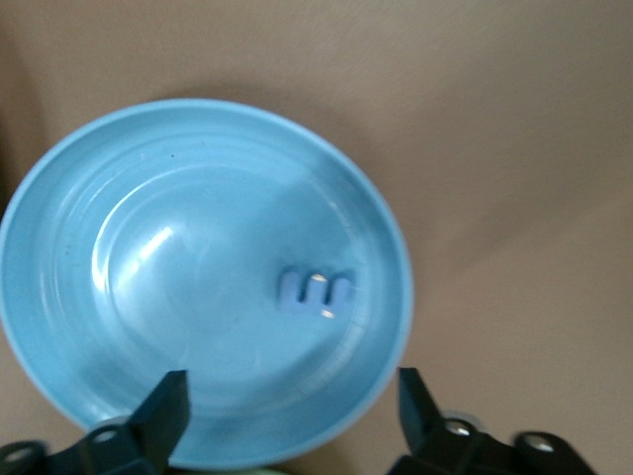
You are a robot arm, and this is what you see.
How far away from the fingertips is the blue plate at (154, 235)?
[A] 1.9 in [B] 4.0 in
B

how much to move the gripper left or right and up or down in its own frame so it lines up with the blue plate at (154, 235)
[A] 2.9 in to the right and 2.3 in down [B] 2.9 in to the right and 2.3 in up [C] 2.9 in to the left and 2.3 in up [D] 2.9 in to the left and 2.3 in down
C

